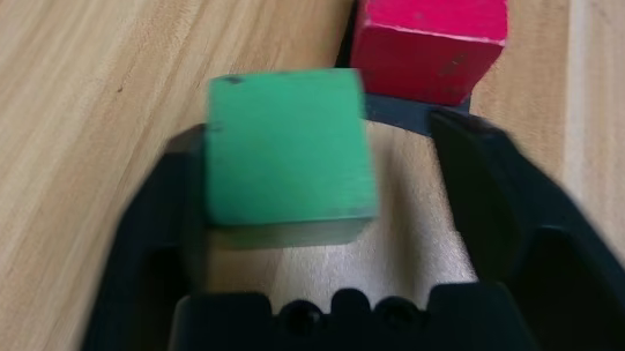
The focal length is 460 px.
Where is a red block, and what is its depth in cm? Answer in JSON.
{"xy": [430, 32], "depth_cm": 13.2}
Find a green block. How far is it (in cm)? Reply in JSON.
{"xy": [289, 174], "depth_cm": 11.6}
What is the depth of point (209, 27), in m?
0.183
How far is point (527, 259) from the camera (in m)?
0.080
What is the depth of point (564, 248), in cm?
7.4
